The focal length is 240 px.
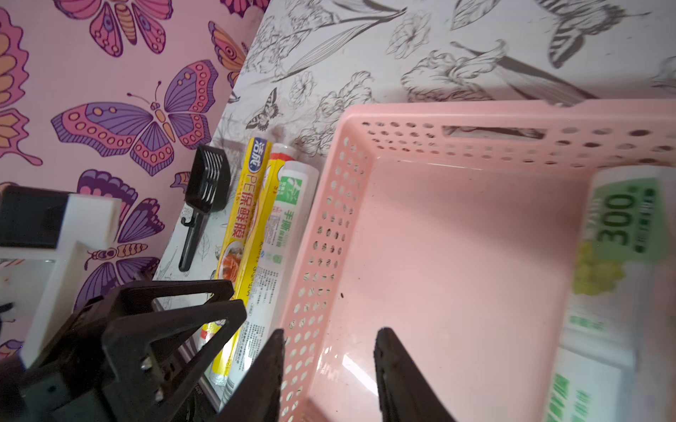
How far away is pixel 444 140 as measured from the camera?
0.217m

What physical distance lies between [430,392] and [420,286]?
0.188 meters

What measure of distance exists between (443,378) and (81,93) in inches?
25.30

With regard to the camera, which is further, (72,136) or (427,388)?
(72,136)

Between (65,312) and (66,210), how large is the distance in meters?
0.052

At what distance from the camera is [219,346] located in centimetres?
15.3

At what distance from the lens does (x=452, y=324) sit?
22.3 cm

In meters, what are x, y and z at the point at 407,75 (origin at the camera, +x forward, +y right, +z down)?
(0.305, 0.088, -0.162)

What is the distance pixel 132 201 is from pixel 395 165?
21.33 inches

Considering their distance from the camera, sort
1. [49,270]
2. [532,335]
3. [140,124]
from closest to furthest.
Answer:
[49,270]
[532,335]
[140,124]

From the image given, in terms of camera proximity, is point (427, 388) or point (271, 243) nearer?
point (427, 388)

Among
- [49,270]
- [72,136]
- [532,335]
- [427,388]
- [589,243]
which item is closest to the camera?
[427,388]

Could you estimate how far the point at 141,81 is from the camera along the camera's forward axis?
0.443 m

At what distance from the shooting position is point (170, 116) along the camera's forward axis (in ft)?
1.627

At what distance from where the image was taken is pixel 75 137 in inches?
15.60

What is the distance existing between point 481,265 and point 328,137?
0.792ft

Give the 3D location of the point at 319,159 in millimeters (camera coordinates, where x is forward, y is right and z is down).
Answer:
(348, -28, -71)

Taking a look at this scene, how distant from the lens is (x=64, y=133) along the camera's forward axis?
1.267 feet

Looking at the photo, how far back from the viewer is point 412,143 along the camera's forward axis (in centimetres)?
23.9

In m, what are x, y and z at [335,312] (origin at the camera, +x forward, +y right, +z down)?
(0.281, -0.003, 0.111)

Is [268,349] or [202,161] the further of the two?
[202,161]

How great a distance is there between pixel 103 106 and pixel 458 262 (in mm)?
606

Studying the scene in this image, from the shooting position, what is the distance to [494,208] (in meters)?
0.227
